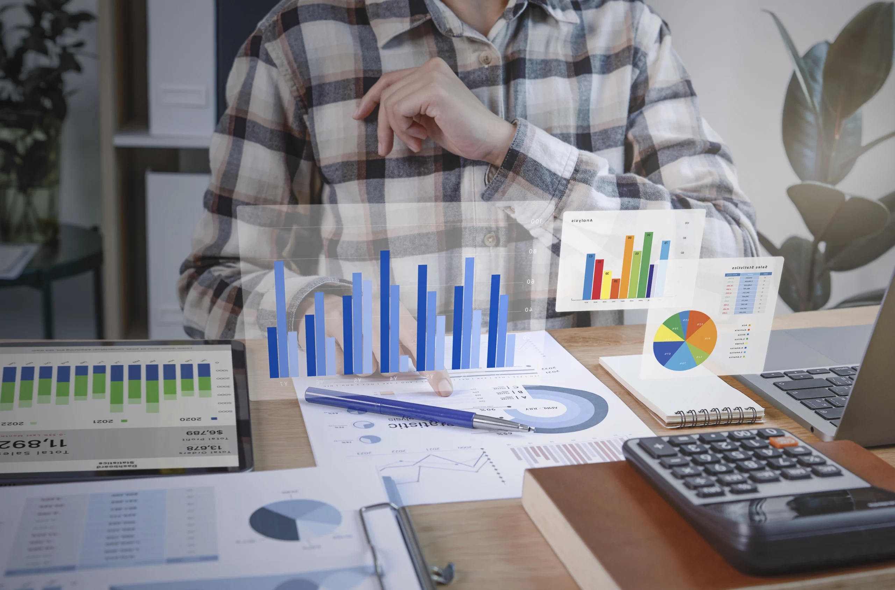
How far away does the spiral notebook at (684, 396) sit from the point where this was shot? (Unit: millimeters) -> 661 millimeters
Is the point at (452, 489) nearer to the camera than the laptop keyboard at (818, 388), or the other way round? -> The point at (452, 489)
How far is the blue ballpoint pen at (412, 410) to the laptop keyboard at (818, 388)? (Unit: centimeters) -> 28.1 centimeters
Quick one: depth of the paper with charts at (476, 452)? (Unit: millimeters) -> 591 millimeters
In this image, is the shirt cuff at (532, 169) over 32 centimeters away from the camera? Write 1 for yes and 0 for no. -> 1
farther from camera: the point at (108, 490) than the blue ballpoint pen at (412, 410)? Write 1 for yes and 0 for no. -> 0
